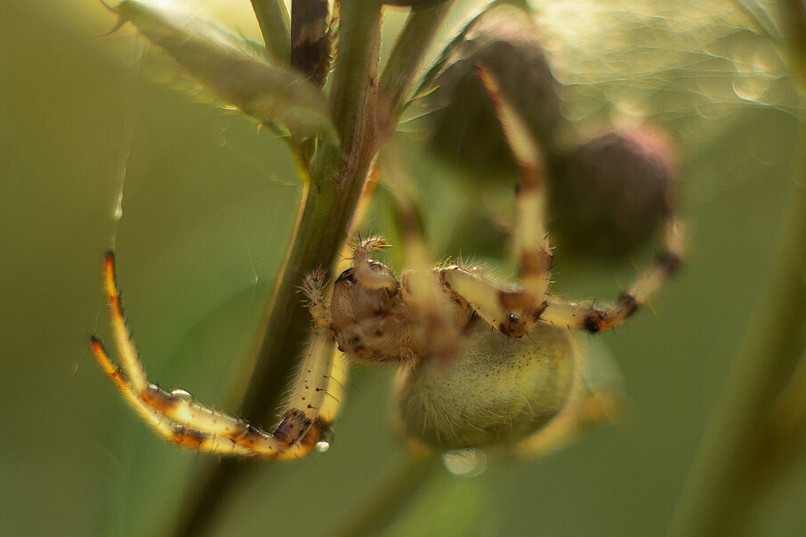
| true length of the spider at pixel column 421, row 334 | 3.3cm |
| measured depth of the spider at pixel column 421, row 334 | 6.4cm |
